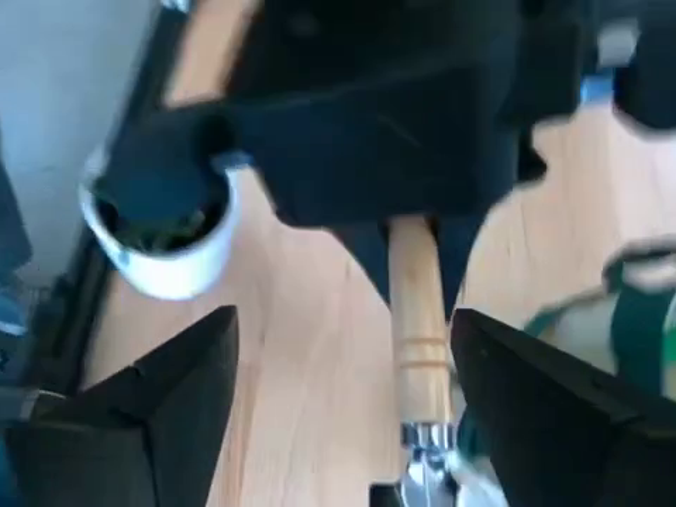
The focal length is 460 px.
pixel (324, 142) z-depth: 8.1 cm
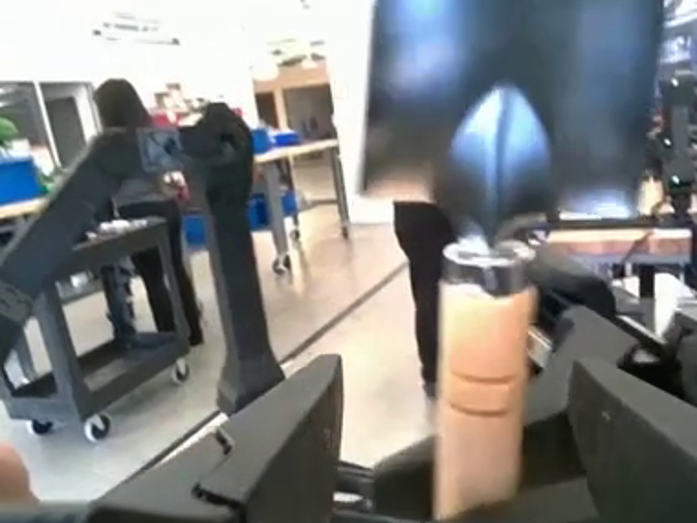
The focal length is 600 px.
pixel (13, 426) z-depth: 287.7 cm
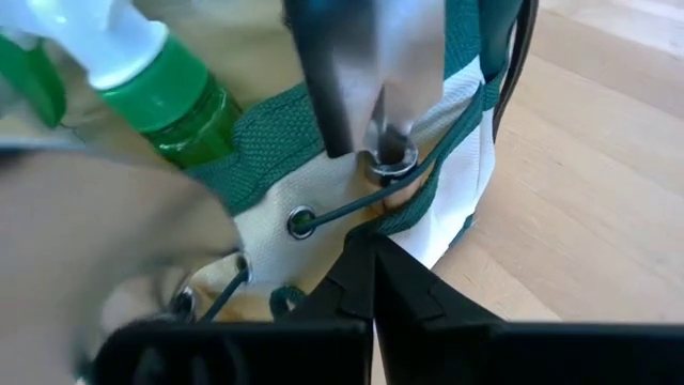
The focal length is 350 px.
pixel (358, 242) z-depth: 9.7 cm
